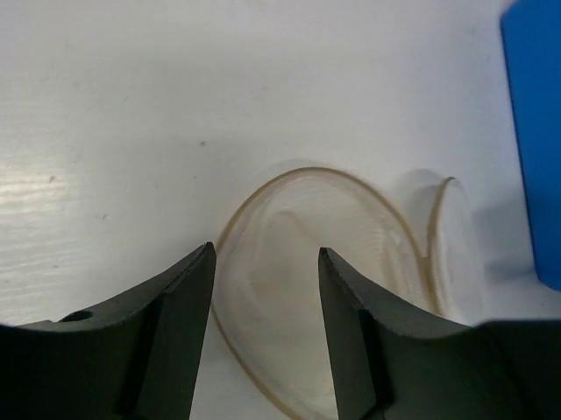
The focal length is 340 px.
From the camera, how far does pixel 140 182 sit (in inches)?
8.20

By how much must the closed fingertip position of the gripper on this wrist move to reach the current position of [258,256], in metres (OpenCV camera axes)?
(-0.009, 0.013, 0.091)

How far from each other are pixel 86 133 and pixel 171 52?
0.076 m

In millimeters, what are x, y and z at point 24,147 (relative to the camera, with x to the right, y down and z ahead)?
(-137, -35, 183)

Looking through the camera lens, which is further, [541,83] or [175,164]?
[541,83]

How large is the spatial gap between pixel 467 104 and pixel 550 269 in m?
0.209

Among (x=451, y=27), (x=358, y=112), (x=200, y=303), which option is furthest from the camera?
(x=451, y=27)

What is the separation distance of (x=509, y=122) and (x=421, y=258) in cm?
21.5

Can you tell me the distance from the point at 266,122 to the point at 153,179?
90 millimetres

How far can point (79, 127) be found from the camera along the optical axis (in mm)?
195

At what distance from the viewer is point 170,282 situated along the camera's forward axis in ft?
0.326

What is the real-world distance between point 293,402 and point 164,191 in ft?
0.572

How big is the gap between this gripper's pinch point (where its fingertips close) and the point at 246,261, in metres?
0.090

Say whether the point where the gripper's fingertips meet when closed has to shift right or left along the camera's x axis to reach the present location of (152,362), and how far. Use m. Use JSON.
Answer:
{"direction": "left", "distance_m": 0.024}

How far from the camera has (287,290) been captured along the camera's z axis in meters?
0.249

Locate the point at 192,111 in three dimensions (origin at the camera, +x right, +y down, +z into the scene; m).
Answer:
(-0.057, -0.066, 0.225)

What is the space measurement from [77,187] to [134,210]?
33mm

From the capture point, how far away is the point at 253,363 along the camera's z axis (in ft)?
0.768

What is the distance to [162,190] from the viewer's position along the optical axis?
0.702 feet

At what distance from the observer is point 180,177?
0.219m

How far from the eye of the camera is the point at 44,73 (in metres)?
0.189

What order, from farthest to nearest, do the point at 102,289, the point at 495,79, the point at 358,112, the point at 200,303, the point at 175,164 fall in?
the point at 495,79 > the point at 358,112 > the point at 175,164 > the point at 102,289 > the point at 200,303

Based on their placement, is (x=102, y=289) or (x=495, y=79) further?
(x=495, y=79)

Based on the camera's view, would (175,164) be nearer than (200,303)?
No

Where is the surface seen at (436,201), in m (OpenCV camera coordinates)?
(0.150, -0.010, 0.327)

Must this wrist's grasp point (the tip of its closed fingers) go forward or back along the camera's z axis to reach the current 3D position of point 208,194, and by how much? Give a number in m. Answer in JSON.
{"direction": "forward", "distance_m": 0.078}

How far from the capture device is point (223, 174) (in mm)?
232
